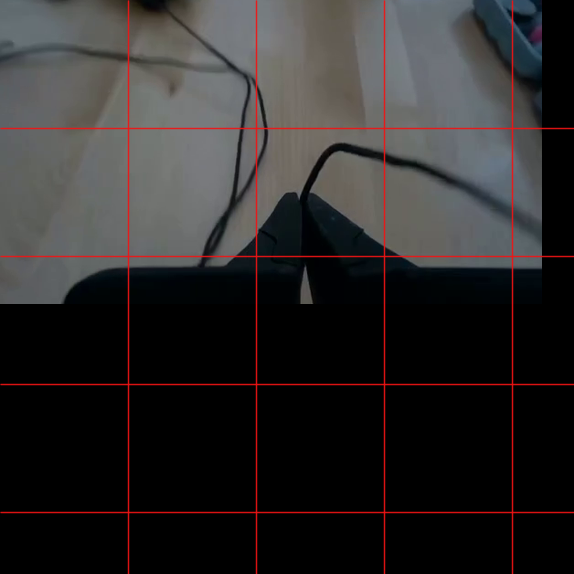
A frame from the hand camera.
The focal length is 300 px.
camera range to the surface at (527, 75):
24.1 centimeters
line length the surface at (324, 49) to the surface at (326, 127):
7.8 centimeters
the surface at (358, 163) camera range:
18.8 centimeters
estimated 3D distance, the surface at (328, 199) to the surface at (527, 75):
20.9 centimeters
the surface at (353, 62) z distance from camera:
23.7 centimeters
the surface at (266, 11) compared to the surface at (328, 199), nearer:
the surface at (328, 199)
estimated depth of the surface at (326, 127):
20.0 centimeters
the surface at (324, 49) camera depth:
24.1 centimeters
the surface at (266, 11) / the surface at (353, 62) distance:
8.9 centimeters
